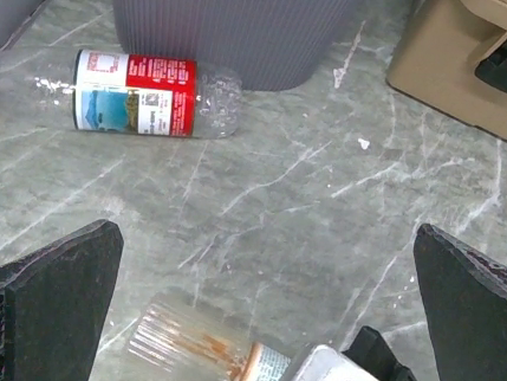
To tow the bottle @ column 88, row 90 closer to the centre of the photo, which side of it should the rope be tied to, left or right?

right

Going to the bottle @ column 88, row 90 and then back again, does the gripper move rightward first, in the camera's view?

no

